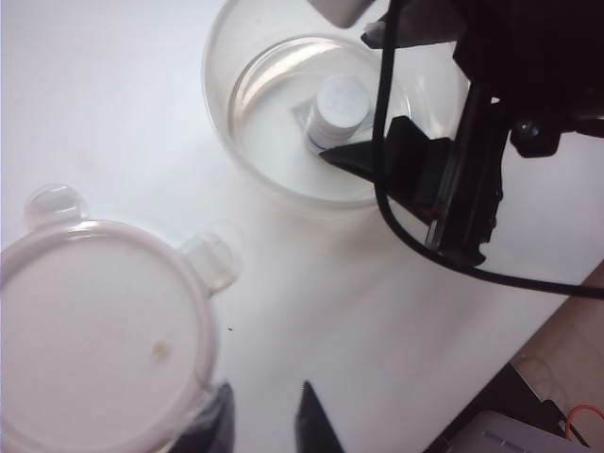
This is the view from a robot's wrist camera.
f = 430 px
Prompt: Relative to the camera, is the point at (443, 48) nearer than the point at (585, 103)?
Response: no

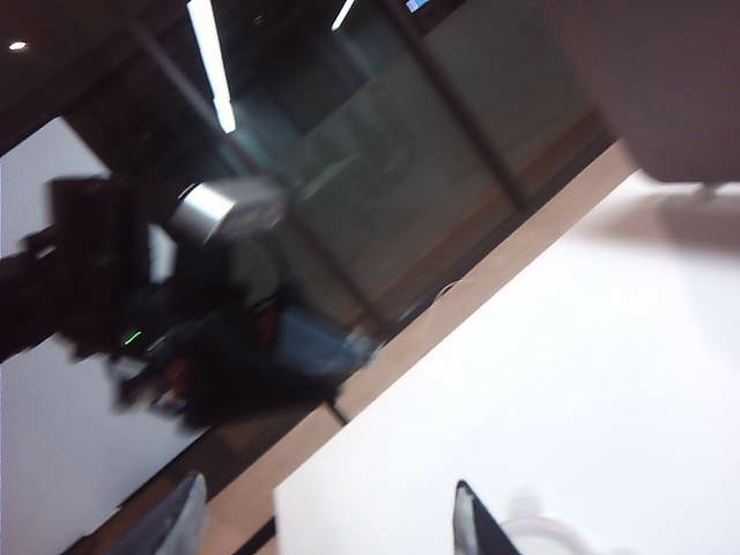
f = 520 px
Prompt: Relative to the camera, is the point at (7, 72) nearer than the point at (207, 289)?
Response: no

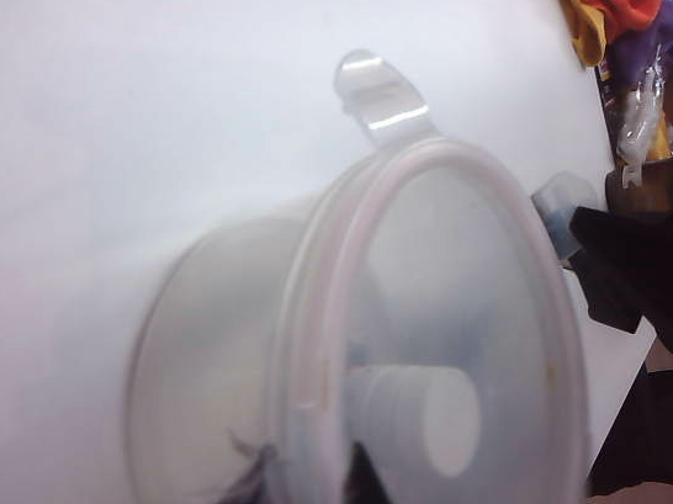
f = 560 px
Prompt: Relative to the camera, is the point at (224, 201) nearer than the point at (128, 378)?
Response: no

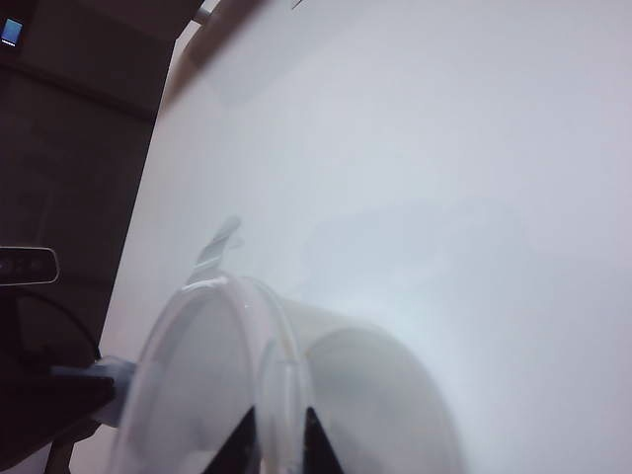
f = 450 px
Prompt: Relative to the camera, is the point at (519, 171) nearer than the point at (452, 36)?
Response: yes

